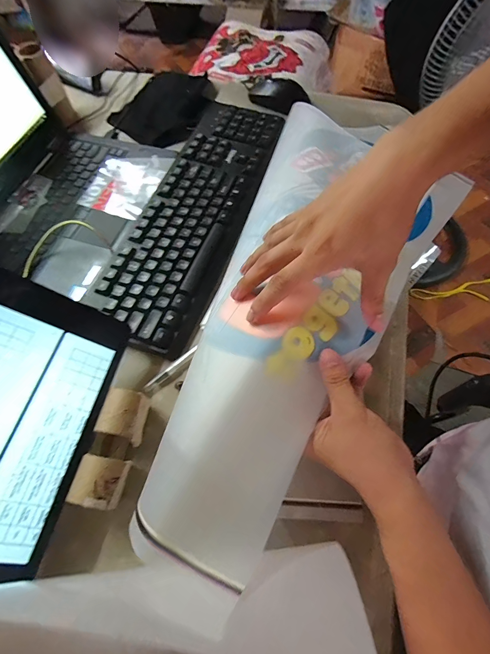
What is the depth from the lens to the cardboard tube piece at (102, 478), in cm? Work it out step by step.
Edge pixels: (106, 457), (90, 508)
True size across the line of sight ≈ 4.8 cm
Apparent size = √((106 − 90)² + (508 − 457)²) = 53 px
Focal length ≈ 320 px
Depth = focal length × true size / apparent size = 320 × 4.8 / 53 = 29.0 cm
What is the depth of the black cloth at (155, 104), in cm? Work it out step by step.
Edge pixels: (133, 139), (205, 76)
True size across the line of sight ≈ 17.3 cm
Apparent size = √((205 − 133)² + (139 − 76)²) = 96 px
Depth = focal length × true size / apparent size = 320 × 17.3 / 96 = 57.7 cm
